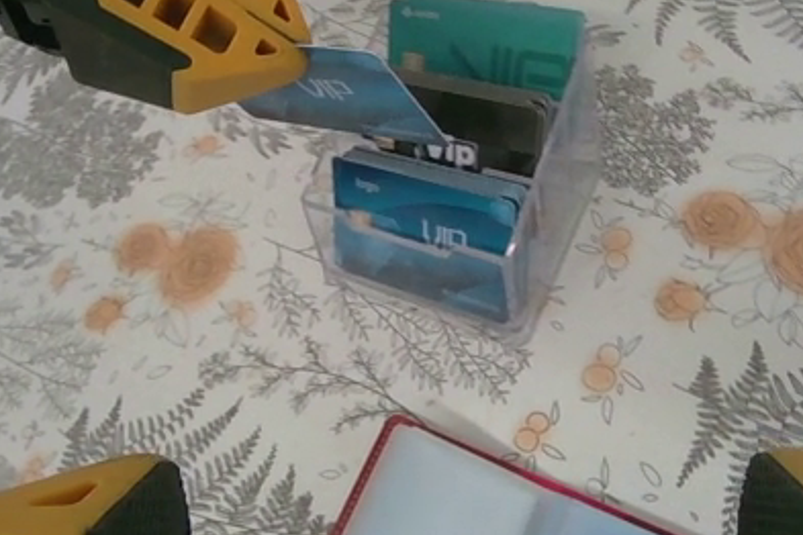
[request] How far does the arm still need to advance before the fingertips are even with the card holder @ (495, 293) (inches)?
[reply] 7.8
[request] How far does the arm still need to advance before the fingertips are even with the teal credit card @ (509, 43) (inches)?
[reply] 10.3
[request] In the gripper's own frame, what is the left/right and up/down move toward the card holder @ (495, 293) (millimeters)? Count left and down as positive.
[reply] (-13, 101)
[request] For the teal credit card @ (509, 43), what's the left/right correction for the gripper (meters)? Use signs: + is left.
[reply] -0.020
